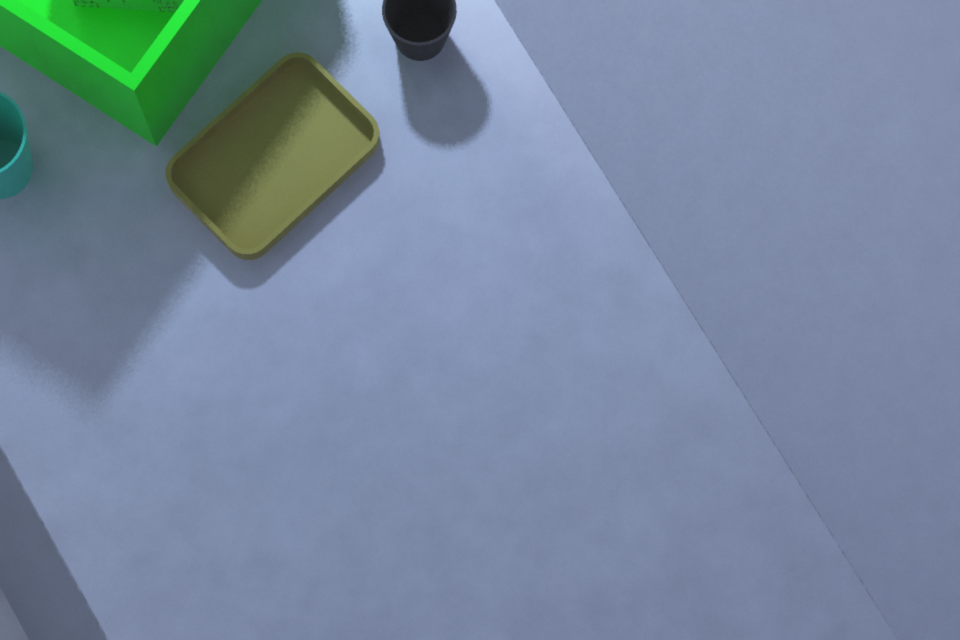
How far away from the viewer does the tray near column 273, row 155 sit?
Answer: 2.35 metres
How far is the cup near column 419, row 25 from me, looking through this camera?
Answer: 2.39 metres
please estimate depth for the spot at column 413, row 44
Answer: 2.31 metres
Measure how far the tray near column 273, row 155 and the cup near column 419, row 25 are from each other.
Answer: 0.20 metres
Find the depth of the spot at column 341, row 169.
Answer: 2.33 metres
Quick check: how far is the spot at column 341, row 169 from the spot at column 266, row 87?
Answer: 0.12 metres
